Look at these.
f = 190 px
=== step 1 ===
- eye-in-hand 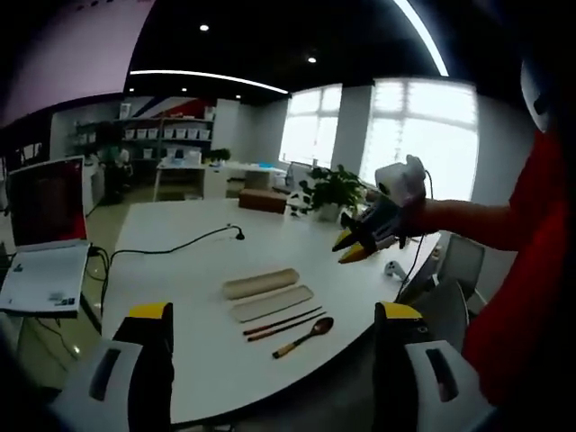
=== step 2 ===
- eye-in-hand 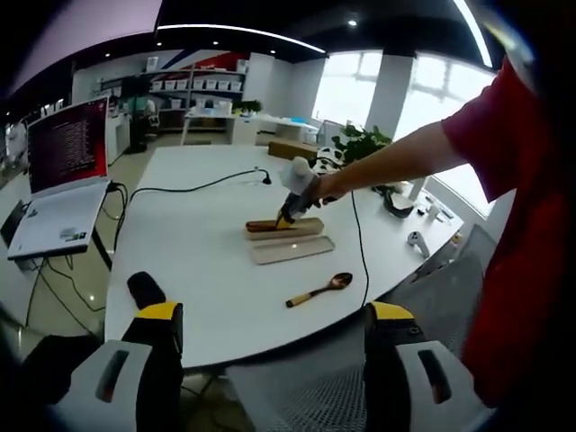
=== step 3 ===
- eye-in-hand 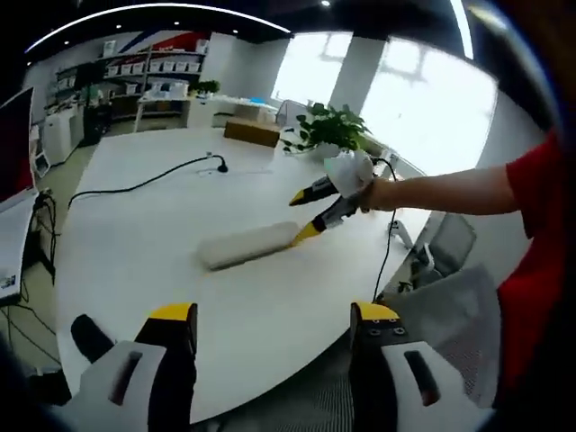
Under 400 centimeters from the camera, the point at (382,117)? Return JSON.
{"value": true}
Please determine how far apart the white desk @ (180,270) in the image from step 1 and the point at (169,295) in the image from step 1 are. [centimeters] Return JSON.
{"value_cm": 11.9}
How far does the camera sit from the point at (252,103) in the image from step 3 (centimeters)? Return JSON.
{"value_cm": 314.5}
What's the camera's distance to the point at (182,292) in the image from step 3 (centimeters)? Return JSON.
{"value_cm": 26.9}
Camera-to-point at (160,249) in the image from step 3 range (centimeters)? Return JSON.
{"value_cm": 31.7}
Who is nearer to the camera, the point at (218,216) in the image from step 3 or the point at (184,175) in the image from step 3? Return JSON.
{"value": "point at (218,216) in the image from step 3"}
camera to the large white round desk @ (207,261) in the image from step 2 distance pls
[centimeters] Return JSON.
{"value_cm": 39.5}
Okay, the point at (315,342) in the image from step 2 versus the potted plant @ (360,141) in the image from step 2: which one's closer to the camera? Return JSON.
{"value": "point at (315,342) in the image from step 2"}
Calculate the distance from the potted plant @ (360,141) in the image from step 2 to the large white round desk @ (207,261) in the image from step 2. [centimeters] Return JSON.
{"value_cm": 105.6}
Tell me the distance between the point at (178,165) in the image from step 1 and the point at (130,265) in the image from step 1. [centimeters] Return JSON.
{"value_cm": 286.9}
